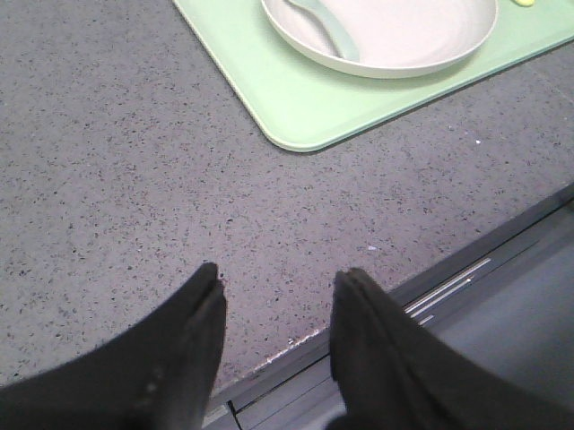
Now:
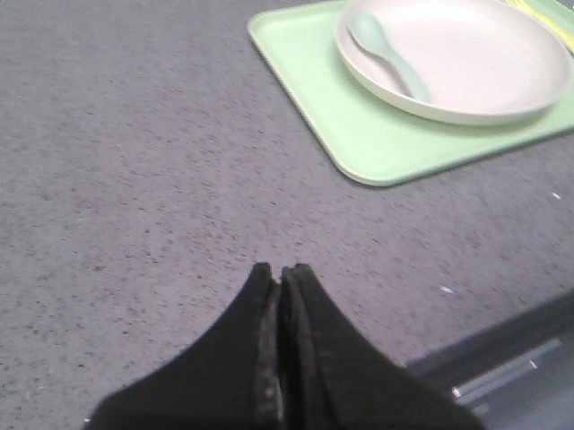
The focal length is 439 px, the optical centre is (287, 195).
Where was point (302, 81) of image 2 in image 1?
[226, 43]
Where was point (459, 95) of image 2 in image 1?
[387, 44]
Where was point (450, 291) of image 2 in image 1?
[376, 249]
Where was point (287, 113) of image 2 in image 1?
[212, 80]
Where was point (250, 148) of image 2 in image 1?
[175, 123]
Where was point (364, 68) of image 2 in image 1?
[289, 23]
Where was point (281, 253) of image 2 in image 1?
[212, 232]
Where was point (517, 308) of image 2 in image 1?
[438, 260]
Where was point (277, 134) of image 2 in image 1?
[203, 105]
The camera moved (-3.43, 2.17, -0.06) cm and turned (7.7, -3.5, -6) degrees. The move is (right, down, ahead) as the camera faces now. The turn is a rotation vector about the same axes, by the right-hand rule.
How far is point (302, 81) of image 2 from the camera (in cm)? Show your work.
Match in image 1: (226, 43)
Lens distortion: small
With the camera's turn undone = (226, 43) rotated by (-7.7, 3.5, 6) degrees = (267, 103)
Parallax in x = 267 - 302 = -35 px
Pixels from centre = 267 - 287 = -20 px
Depth = (focal length × move right - pixels from centre × move ahead) / parallax = (439 × (-3.43) - (-20) × (-0.06)) / (-35) = (-1505.77 - 1.2) / (-35) = -1506.97 / (-35) = 43.1 cm
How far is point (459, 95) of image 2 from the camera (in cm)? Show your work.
Match in image 1: (387, 44)
Lens distortion: small
With the camera's turn undone = (387, 44) rotated by (-7.7, 3.5, 6) degrees = (424, 118)
Parallax in x = 424 - 459 = -35 px
Pixels from centre = 424 - 287 = 137 px
Depth = (focal length × move right - pixels from centre × move ahead) / parallax = (439 × (-3.43) - 137 × (-0.06)) / (-35) = (-1505.77 - (-8.22)) / (-35) = -1497.55 / (-35) = 42.8 cm
